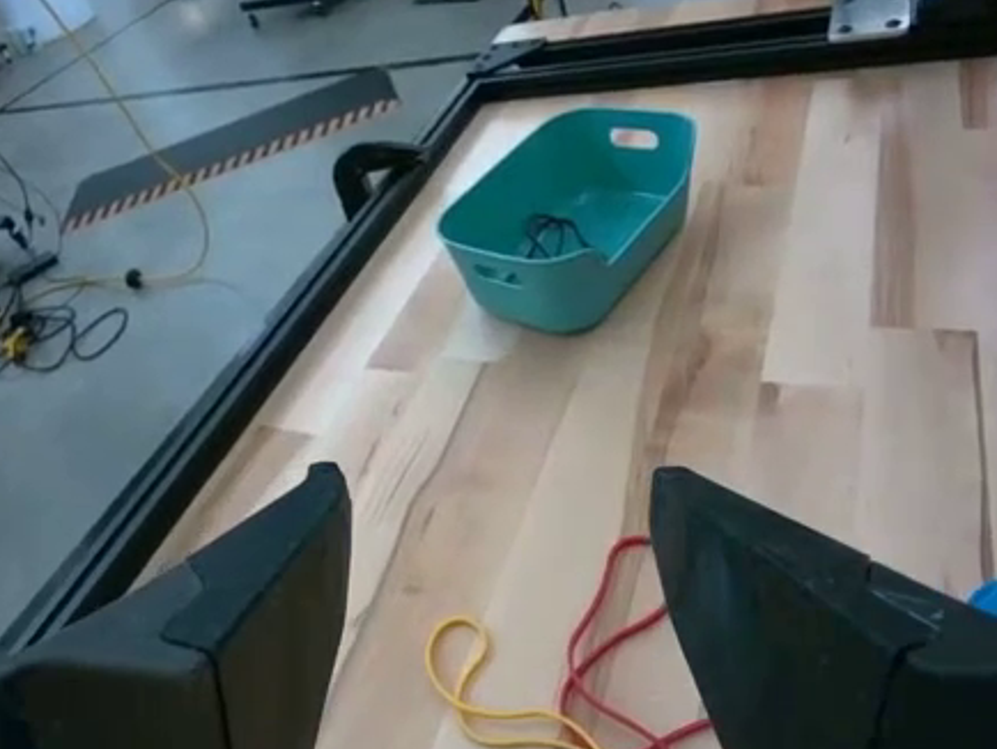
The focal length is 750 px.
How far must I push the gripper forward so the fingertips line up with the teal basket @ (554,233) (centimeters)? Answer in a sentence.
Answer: Measured along the approach axis, the fingertips are short of the teal basket by 38.9 cm.
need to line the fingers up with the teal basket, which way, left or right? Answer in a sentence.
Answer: To reach the teal basket, the hand has to go right.
